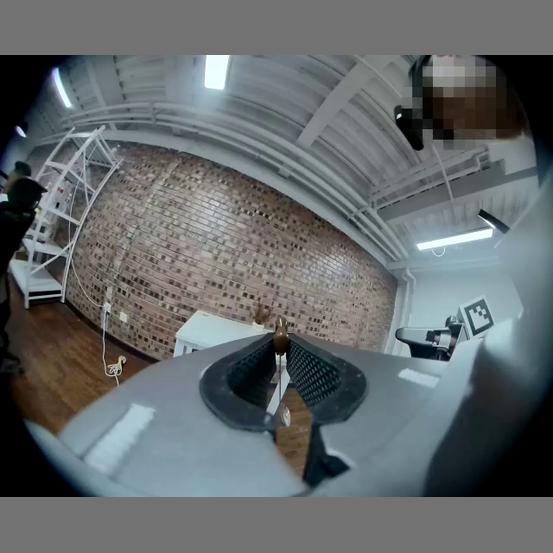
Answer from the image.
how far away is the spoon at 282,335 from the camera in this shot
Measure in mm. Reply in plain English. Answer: Close to 100 mm.
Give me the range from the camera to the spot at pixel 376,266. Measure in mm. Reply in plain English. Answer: It's 2269 mm away.
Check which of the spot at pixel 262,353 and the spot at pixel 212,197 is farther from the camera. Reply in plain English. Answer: That's the spot at pixel 212,197.
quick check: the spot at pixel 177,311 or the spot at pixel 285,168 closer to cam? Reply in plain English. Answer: the spot at pixel 177,311
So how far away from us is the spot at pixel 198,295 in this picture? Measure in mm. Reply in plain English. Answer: I'd estimate 1115 mm.
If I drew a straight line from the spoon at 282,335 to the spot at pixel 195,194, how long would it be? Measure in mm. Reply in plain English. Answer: They're about 1618 mm apart.
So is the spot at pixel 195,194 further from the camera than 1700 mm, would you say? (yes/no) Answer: No
